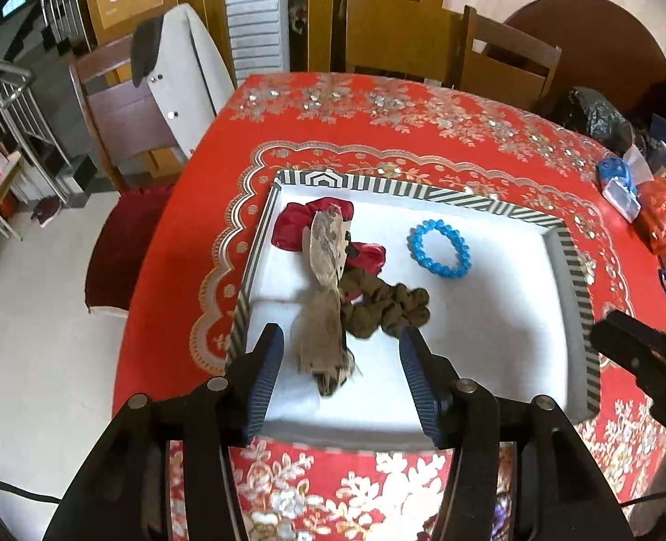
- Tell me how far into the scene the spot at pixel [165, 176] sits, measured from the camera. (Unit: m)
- 0.745 metres
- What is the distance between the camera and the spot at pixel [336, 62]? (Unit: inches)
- 31.2 inches
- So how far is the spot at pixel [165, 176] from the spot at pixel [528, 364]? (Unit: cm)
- 97.5 centimetres
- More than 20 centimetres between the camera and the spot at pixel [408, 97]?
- Yes
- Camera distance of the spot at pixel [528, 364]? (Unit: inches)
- 8.1 inches
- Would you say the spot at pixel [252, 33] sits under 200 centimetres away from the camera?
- Yes
